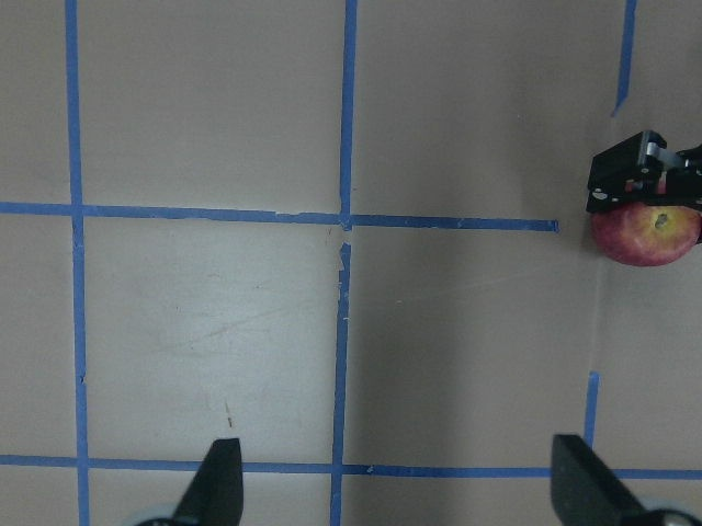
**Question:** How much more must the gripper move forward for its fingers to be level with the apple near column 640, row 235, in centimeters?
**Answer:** It's 25.2 cm.

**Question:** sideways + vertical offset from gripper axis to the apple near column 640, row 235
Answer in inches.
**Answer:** The gripper should go 8.4 in right and 2.1 in up.

